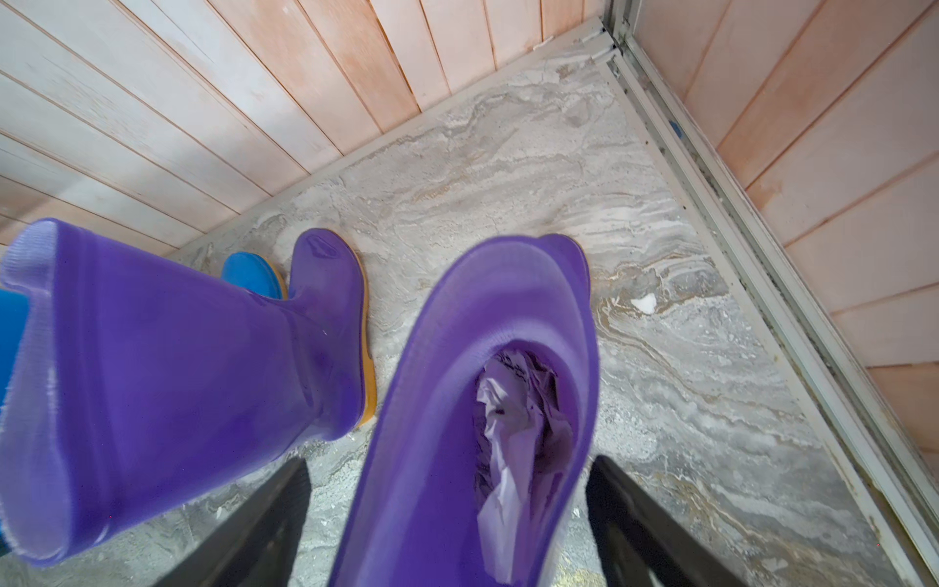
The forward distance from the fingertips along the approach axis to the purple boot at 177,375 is 3.2 in.
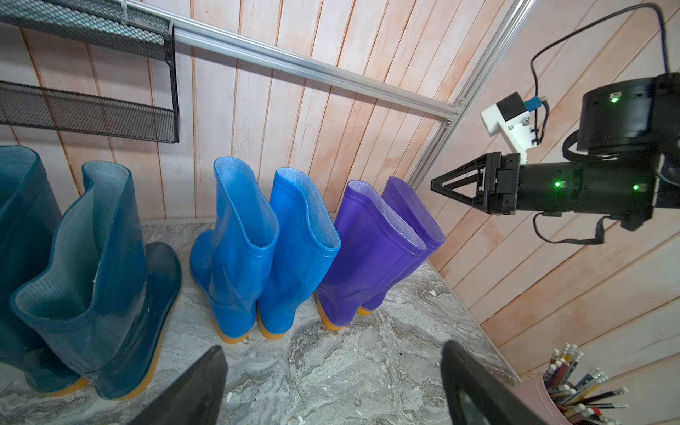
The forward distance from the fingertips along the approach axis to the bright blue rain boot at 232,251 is 7.2 in.
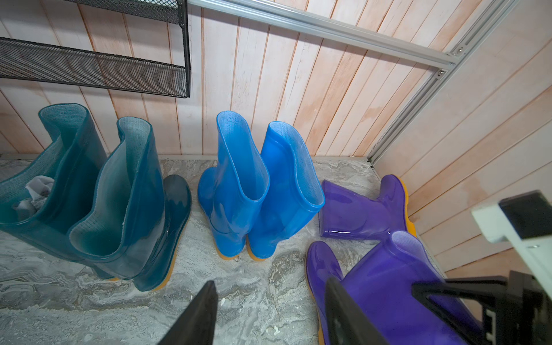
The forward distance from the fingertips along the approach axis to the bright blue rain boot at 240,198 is 5.5 in.
